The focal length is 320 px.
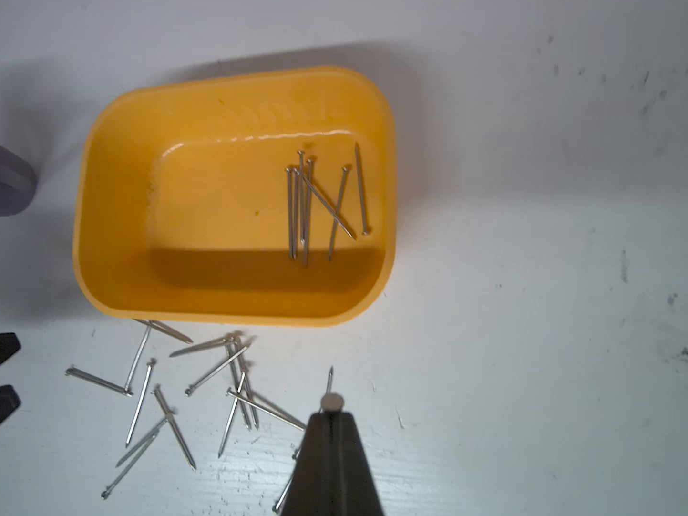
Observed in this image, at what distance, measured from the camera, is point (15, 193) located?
30.1cm

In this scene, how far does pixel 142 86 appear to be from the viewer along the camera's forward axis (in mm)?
314

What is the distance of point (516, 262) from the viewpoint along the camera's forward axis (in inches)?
9.80

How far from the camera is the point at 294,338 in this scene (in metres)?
0.270

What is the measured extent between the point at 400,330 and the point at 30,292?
371 millimetres

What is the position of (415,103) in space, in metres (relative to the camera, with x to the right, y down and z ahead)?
(0.059, -0.122, 0.269)

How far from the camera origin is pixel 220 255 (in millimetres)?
283

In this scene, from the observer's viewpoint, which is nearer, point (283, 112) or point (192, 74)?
point (283, 112)

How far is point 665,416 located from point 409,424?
0.551ft

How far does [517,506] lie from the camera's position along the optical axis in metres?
0.238

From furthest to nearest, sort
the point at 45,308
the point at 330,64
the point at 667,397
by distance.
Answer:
the point at 45,308, the point at 330,64, the point at 667,397

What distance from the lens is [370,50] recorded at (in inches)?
11.00

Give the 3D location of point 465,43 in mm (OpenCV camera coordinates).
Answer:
(101, -167, 267)

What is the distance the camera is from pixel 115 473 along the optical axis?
0.939 ft

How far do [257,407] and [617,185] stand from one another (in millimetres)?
317

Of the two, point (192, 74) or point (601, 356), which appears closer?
point (601, 356)

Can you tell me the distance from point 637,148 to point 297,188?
0.257 metres

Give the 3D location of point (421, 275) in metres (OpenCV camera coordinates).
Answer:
(0.061, 0.012, 0.259)

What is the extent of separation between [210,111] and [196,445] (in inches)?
10.37

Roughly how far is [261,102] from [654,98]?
0.292m

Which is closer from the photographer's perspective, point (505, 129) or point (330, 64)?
point (505, 129)

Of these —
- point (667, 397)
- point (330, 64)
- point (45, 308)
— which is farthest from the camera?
point (45, 308)

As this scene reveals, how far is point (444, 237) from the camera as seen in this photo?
25.8cm
